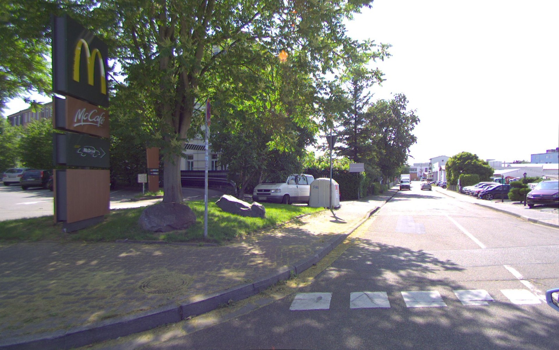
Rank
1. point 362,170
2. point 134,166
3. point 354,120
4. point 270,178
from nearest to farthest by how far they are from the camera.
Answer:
1. point 270,178
2. point 134,166
3. point 362,170
4. point 354,120

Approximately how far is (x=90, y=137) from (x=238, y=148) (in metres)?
8.95

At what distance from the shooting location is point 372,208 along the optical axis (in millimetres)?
14880

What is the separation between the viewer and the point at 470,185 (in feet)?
122

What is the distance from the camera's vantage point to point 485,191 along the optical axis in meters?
29.9

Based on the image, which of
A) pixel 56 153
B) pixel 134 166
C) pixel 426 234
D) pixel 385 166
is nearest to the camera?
pixel 56 153

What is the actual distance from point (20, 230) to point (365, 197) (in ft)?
71.9

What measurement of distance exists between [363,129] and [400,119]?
9.27 m

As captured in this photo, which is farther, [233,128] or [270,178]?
[270,178]

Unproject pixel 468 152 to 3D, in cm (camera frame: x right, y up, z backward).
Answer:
(2995, 381, -4596)

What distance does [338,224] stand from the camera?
9612mm

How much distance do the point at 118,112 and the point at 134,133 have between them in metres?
0.88

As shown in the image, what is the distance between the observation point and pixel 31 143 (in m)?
29.7

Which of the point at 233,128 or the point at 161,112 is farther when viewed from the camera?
the point at 233,128

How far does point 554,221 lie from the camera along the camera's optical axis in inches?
431

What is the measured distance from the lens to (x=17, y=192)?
18.1 meters

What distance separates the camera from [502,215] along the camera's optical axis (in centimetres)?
1346

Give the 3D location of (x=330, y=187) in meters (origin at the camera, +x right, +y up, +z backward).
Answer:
(2.53, -0.51, -14.87)

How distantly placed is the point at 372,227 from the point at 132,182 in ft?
65.6

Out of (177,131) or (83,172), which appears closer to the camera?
(83,172)

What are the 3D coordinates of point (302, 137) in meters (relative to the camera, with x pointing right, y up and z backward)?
(1.23, 2.18, -16.61)

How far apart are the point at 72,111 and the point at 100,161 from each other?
54.1 inches

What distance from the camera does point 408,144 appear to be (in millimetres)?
38529
